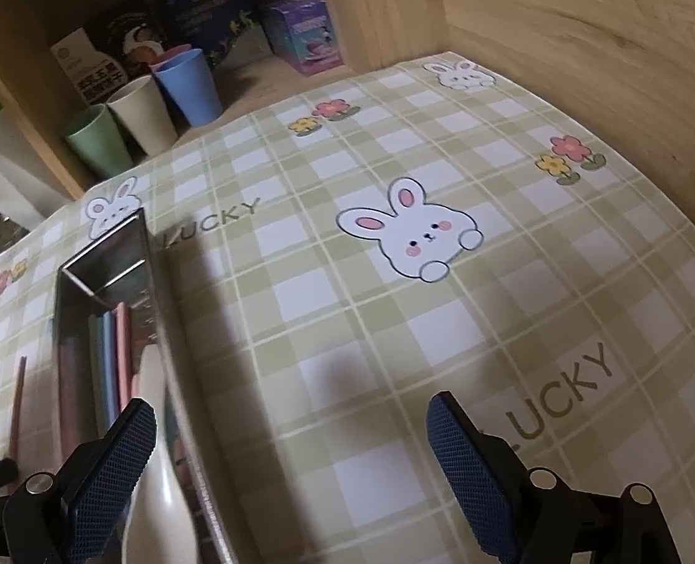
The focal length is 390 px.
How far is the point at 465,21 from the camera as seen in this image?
15.61 inches

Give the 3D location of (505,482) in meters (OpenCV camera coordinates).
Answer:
(0.036, 0.042, 0.071)

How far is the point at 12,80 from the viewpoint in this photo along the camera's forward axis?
272 millimetres

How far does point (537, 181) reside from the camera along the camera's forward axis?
272 millimetres

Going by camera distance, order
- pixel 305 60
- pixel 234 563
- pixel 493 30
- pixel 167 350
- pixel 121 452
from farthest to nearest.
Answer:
pixel 305 60 > pixel 493 30 > pixel 167 350 > pixel 234 563 > pixel 121 452

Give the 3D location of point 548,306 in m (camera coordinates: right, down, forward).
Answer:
(0.121, 0.013, 0.207)

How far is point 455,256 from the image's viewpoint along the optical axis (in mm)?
242

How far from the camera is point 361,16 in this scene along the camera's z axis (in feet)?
1.30

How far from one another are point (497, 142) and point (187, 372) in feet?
1.00

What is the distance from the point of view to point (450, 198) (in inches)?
10.83

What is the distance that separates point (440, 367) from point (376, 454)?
5.7cm

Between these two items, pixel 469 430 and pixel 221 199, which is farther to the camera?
pixel 221 199

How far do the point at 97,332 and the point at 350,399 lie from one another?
0.660 feet

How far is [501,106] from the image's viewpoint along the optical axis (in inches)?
13.71

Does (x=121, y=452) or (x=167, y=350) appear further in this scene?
(x=167, y=350)

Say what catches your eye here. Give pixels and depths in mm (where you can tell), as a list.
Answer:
- tray [170, 326]: 207 mm
- wooden wall [637, 77]
- white spoon [160, 526]: 139 mm

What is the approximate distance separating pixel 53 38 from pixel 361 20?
50.2 centimetres

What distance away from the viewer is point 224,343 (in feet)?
0.75
